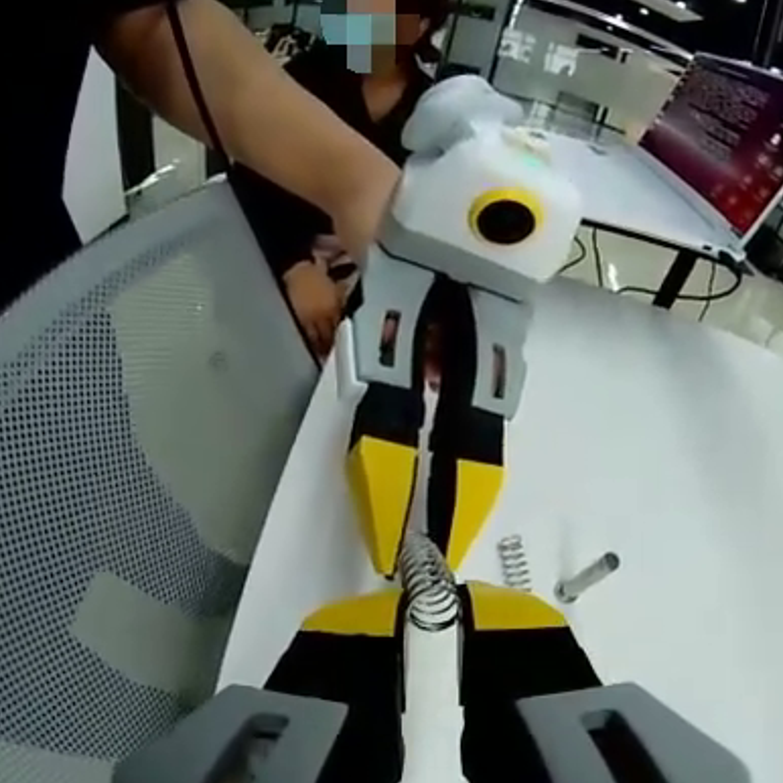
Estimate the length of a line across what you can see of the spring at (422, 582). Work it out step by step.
Real size ≈ 1.6 cm
Opposite edges: (404, 586), (454, 576)
Size in pixels = √((454 − 404)² + (586 − 576)²) = 51 px
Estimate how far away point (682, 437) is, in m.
0.37
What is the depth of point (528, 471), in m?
0.32
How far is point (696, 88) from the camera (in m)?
0.42
